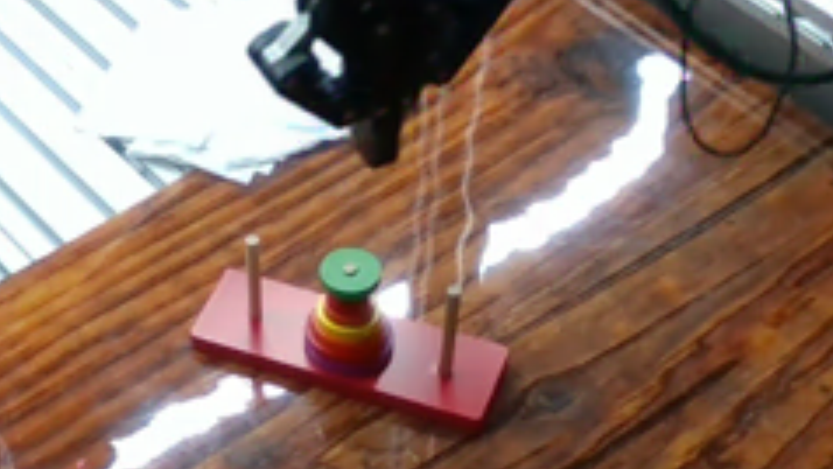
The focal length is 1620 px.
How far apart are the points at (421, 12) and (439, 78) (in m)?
0.05
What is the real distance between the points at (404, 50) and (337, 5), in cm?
5.2
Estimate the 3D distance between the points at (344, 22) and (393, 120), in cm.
7.8
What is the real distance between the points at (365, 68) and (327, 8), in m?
0.04
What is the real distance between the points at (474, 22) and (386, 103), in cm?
5.4
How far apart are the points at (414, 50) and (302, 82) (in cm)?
5.3
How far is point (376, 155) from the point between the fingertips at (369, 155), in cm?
1.6
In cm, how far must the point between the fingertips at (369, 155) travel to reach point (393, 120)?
3.3
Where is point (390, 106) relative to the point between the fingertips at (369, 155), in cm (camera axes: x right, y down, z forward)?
0.9, -1.6, -3.3
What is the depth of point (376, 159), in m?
0.76
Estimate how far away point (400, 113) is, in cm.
74.9
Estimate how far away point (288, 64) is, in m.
0.68
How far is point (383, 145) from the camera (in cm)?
75.6
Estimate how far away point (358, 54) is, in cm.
69.4
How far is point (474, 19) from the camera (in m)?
0.71
